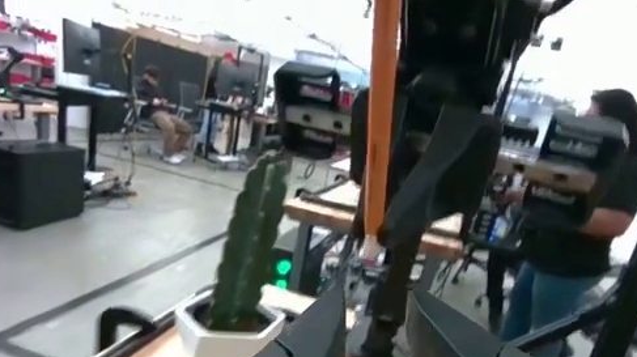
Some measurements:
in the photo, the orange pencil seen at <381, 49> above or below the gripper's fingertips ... above
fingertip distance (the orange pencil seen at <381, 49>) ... 0.081 metres
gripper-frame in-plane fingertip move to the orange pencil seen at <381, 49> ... right: 0.001 metres / up: 0.065 metres
